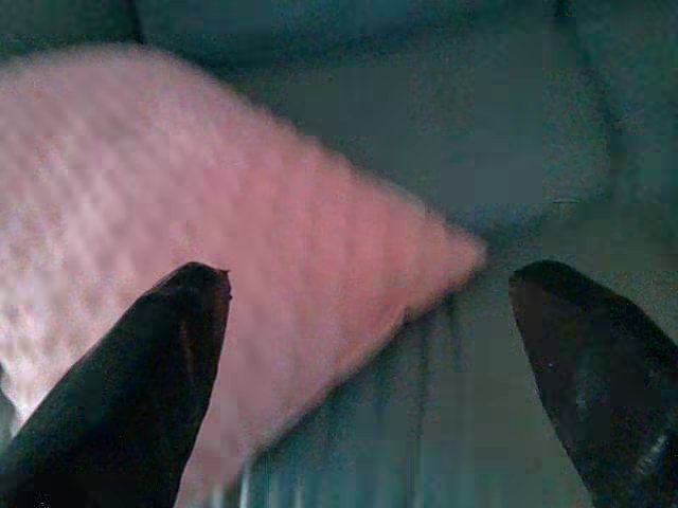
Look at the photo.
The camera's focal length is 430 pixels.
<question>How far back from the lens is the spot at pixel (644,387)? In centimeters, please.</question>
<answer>6.2</answer>
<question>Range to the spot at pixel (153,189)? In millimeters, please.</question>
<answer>214</answer>
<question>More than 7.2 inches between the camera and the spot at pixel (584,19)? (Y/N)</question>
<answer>Y</answer>
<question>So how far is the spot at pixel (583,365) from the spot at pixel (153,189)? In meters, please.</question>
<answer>0.202</answer>
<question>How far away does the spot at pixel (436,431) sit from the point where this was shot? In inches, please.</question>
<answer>7.6</answer>
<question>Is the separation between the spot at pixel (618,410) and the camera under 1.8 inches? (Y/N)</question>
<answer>N</answer>
